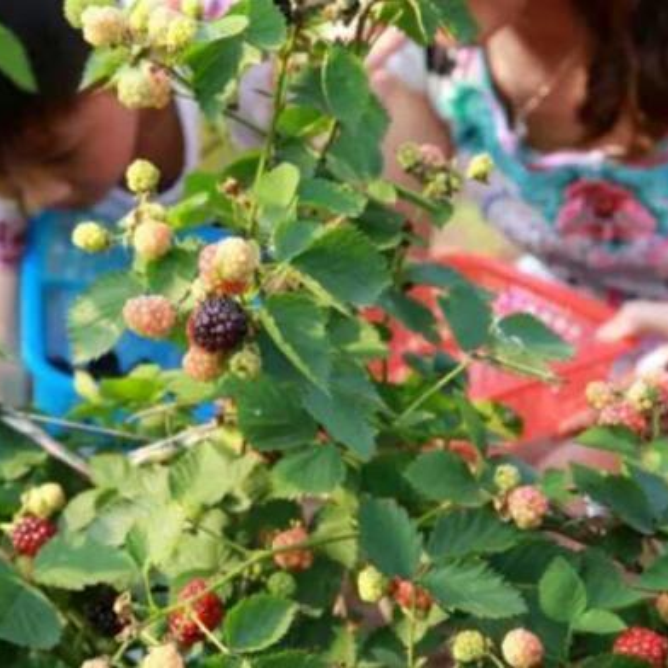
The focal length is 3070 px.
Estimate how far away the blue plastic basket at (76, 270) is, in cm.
236.9
